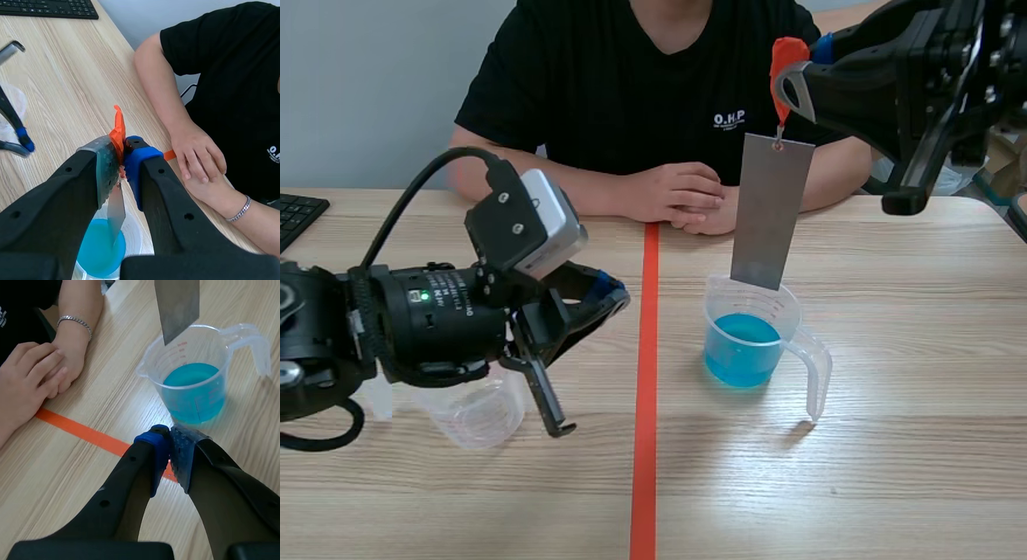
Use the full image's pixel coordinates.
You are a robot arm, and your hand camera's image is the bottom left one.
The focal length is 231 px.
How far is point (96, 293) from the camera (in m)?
0.484
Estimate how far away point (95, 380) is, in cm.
38.7
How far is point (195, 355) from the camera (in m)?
0.285
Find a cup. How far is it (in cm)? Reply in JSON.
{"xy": [196, 356], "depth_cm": 28.6}
